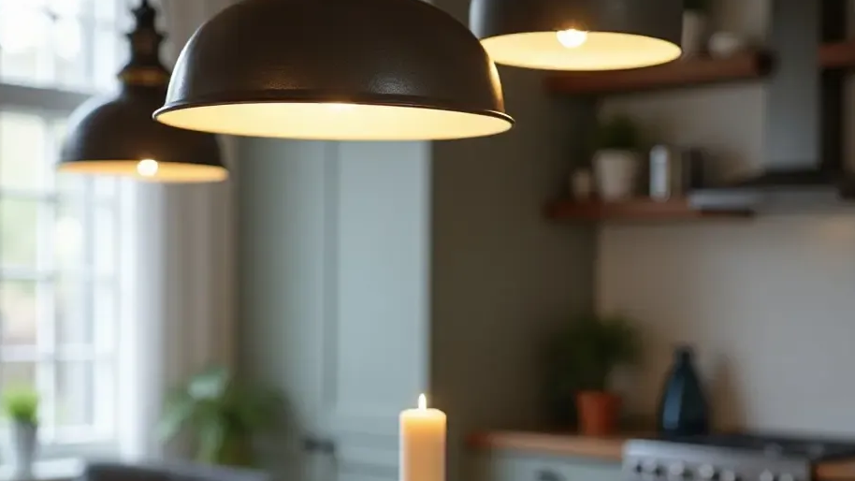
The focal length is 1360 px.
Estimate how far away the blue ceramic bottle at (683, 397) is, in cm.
455.9
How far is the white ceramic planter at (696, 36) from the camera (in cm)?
465.2
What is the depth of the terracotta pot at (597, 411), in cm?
462.5
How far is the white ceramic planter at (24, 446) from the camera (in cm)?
448.0
